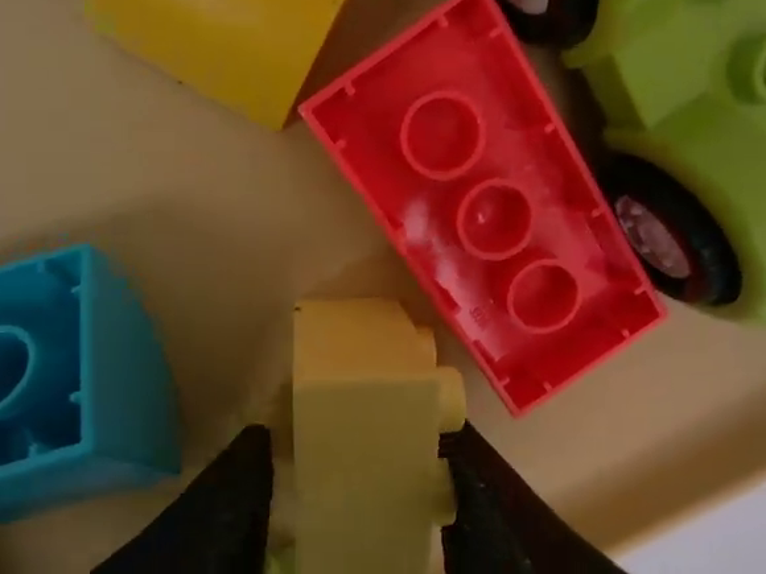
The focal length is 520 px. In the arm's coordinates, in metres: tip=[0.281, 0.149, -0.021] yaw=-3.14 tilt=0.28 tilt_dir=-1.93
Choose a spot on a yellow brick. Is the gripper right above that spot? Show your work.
Yellow brick: at (367, 437)
Where the gripper would land: (357, 449)
Gap right in the picture: about -0.001 m
Gap up in the picture: about 0.015 m
Picture right, in the arm's axes = (cos(yaw), sin(yaw)) = (cos(-3.14), sin(-3.14)) = (-1.000, -0.002)
Picture up, in the arm's axes = (-sin(yaw), cos(yaw)) = (0.002, -1.000)
Move = gap right * picture right + gap up * picture up = -0.001 * (-1.000, -0.002) + 0.015 * (0.002, -1.000) = (0.001, -0.015) m
New position = tip + move = (0.281, 0.149) + (0.001, -0.015) = (0.282, 0.134) m
Distance to move = sqrt(0.001^2 + (-0.015)^2) = 0.015 m
Lined up (within 0.02 m)? 0.015 < 0.02, so yes
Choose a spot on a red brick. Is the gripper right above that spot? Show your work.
Red brick: at (555, 298)
Where the gripper would land: (357, 449)
Gap right in the picture: about 0.034 m
Gap up in the picture: about 0.029 m
Picture right, in the arm's axes = (cos(yaw), sin(yaw)) = (cos(-3.14), sin(-3.14)) = (-1.000, -0.002)
Picture up, in the arm's axes = (-sin(yaw), cos(yaw)) = (0.002, -1.000)
Move = gap right * picture right + gap up * picture up = 0.034 * (-1.000, -0.002) + 0.029 * (0.002, -1.000) = (-0.034, -0.029) m
New position = tip + move = (0.281, 0.149) + (-0.034, -0.029) = (0.247, 0.120) m
Distance to move = sqrt((-0.034)^2 + (-0.029)^2) = 0.045 m
Lined up (within 0.02 m)? 0.045 >= 0.02, so no
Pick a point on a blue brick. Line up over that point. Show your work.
Blue brick: at (126, 388)
Where the gripper would land: (357, 449)
Gap right in the picture: about -0.037 m
Gap up in the picture: about 0.018 m
Picture right, in the arm's axes = (cos(yaw), sin(yaw)) = (cos(-3.14), sin(-3.14)) = (-1.000, -0.002)
Picture up, in the arm's axes = (-sin(yaw), cos(yaw)) = (0.002, -1.000)
Move = gap right * picture right + gap up * picture up = -0.037 * (-1.000, -0.002) + 0.018 * (0.002, -1.000) = (0.037, -0.018) m
New position = tip + move = (0.281, 0.149) + (0.037, -0.018) = (0.318, 0.131) m
Distance to move = sqrt(0.037^2 + (-0.018)^2) = 0.041 m
Lined up to begin with (within 0.02 m)? 0.041 >= 0.02, so no
